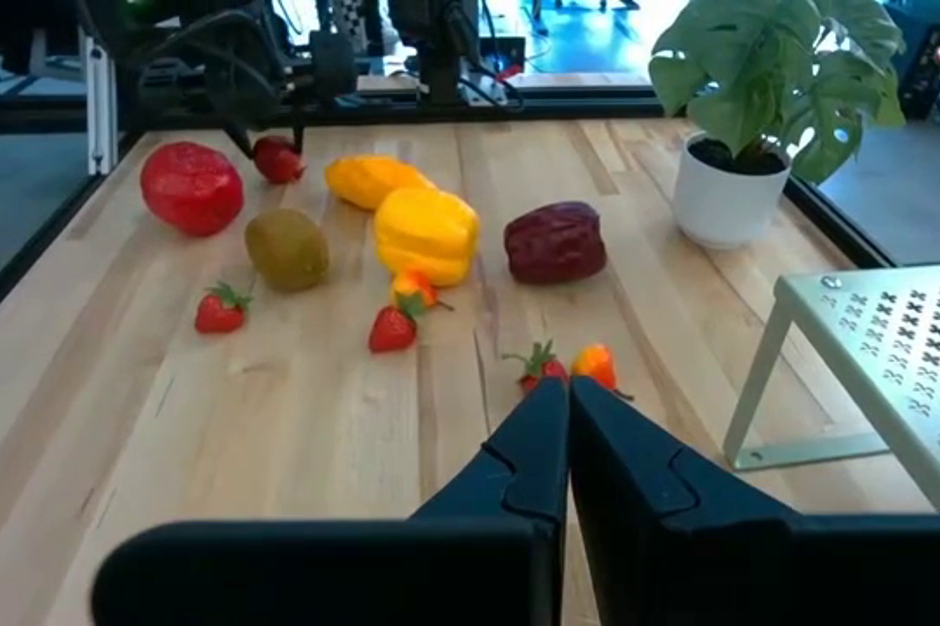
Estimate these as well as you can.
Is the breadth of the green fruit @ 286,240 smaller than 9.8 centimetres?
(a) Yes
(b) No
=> (a) Yes
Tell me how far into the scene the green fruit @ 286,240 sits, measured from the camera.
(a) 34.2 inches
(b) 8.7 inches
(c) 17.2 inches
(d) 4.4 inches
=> (c) 17.2 inches
